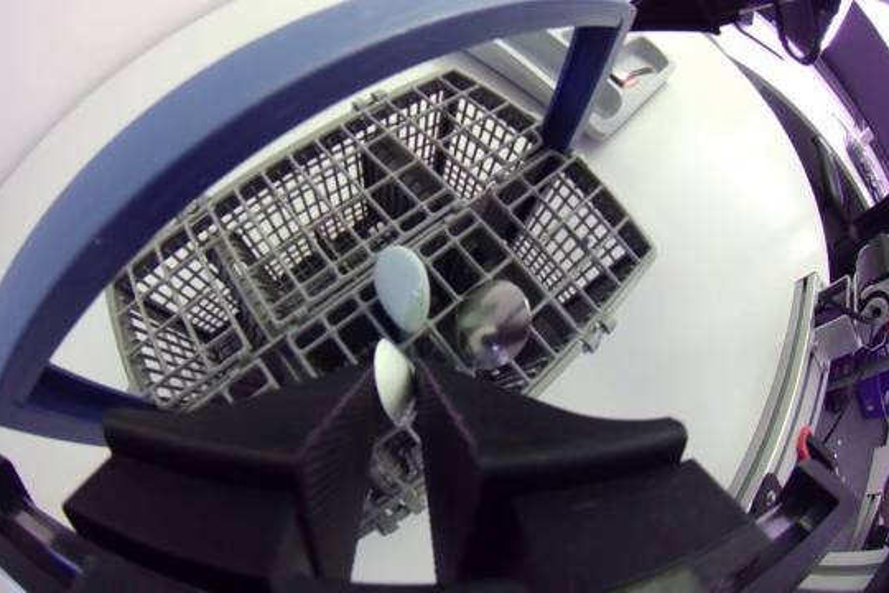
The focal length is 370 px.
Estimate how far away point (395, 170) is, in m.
0.164
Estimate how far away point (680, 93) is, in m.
0.384
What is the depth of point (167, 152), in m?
0.040
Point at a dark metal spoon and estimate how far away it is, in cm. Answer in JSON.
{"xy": [493, 317], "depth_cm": 11.6}
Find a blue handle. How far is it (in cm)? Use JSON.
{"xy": [221, 99], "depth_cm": 4.2}
